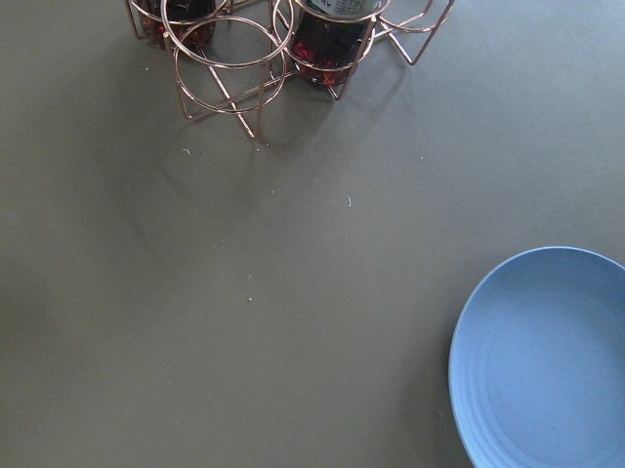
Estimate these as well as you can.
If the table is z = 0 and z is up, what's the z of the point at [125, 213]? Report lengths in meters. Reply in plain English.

Its height is 0.000 metres.

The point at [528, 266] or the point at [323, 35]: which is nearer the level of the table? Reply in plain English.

The point at [528, 266] is lower.

